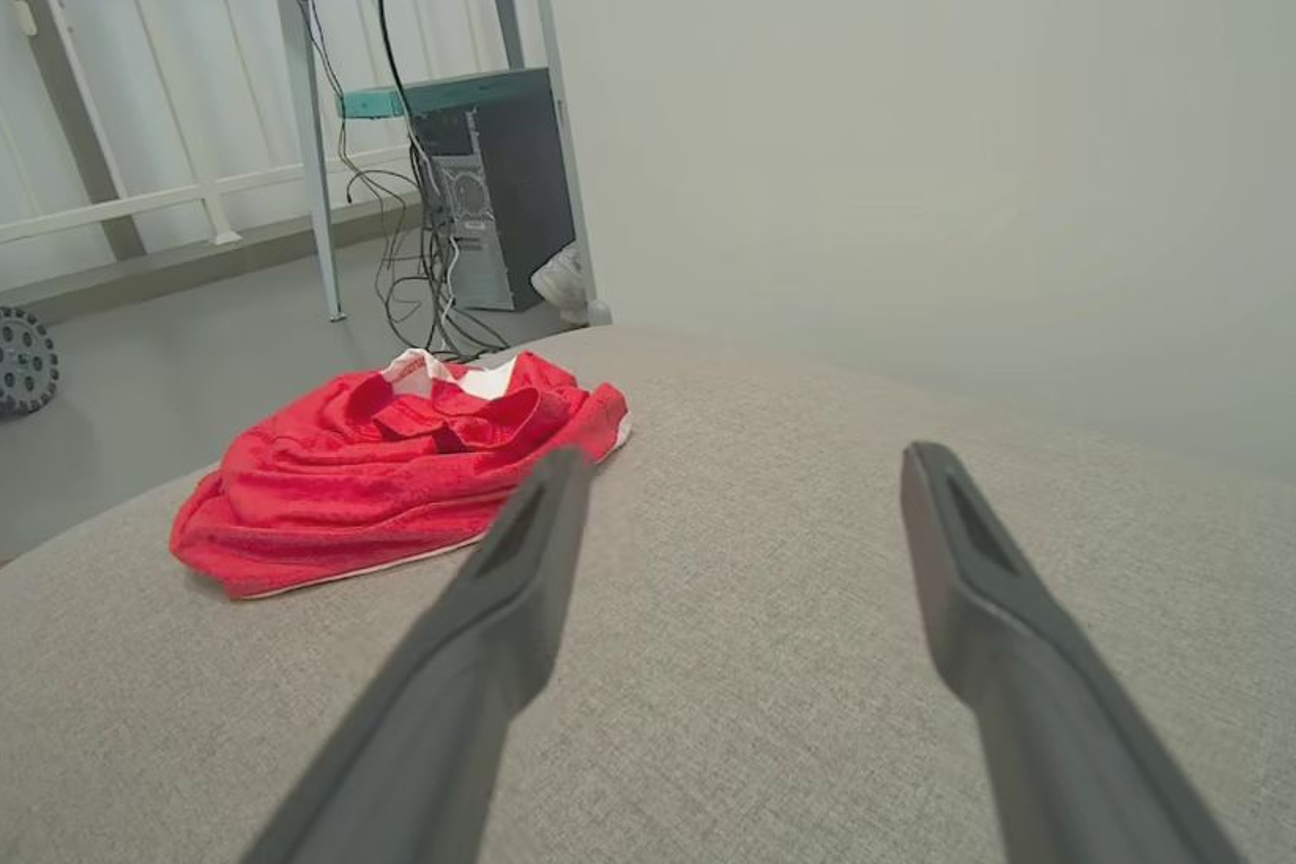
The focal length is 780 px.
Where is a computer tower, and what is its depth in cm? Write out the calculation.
Location: (486, 134)
Endpoints: (478, 75), (514, 309)
Span in pixels = √((514 − 478)² + (309 − 75)²) = 237 px
Physical span ≈ 46.7 cm
Distance = focal length × physical span / span in pixels = 780 × 46.7 / 237 = 153.7 cm
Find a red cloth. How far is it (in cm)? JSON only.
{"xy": [366, 481], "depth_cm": 34.5}
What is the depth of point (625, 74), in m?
0.885
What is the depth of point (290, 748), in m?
0.263
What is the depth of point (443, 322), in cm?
174.6
